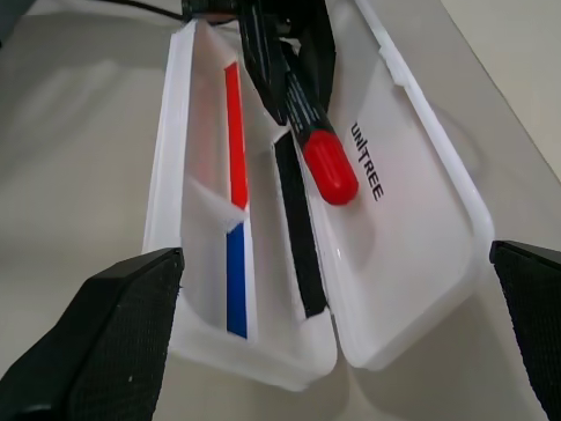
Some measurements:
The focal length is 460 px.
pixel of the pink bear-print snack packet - Not visible
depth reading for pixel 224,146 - 22.6 cm
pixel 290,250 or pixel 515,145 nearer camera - Pixel 290,250
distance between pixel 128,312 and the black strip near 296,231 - 15.4 cm
